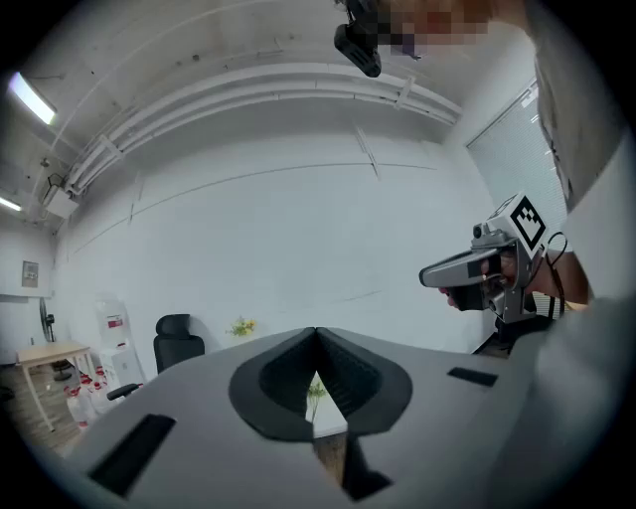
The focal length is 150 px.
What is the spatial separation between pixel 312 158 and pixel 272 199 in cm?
52.3

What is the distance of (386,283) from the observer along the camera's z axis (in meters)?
1.014

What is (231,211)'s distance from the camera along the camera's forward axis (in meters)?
1.025

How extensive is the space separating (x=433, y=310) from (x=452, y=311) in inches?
9.79

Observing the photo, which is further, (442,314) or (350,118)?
(350,118)

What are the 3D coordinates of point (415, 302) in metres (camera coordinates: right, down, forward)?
(0.753, 0.368, 1.002)

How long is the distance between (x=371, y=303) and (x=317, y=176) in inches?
41.76

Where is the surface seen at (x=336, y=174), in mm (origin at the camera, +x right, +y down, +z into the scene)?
(155, -673, 1157)

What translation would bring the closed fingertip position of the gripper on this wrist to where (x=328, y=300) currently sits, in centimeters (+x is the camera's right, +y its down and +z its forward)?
(6.2, 25.0, 85.2)

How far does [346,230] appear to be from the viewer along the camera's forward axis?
1.066 meters

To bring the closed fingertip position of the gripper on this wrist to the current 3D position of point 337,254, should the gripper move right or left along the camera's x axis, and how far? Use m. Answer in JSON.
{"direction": "right", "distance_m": 0.127}

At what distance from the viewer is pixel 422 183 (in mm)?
1236

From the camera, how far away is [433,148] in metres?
1.398

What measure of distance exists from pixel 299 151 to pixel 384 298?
1.405 meters

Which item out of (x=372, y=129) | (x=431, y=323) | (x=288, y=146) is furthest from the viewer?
(x=372, y=129)

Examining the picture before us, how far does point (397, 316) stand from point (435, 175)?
154.7cm

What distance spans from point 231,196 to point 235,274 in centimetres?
62.3

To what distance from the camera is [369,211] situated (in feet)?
3.653

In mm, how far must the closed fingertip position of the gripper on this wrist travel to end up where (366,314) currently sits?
977

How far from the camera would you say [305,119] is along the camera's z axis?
1296mm

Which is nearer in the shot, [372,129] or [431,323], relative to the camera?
[431,323]

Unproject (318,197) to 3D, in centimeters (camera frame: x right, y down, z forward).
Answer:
(0.5, -44.1, 110.1)

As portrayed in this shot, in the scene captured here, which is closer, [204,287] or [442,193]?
[204,287]

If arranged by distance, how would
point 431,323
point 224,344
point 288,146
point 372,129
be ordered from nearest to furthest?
1. point 224,344
2. point 431,323
3. point 288,146
4. point 372,129

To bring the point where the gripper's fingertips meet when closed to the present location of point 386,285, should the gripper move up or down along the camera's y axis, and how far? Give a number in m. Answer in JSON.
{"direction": "down", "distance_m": 0.170}

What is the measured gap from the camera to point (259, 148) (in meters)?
1.158

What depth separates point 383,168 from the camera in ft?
3.996
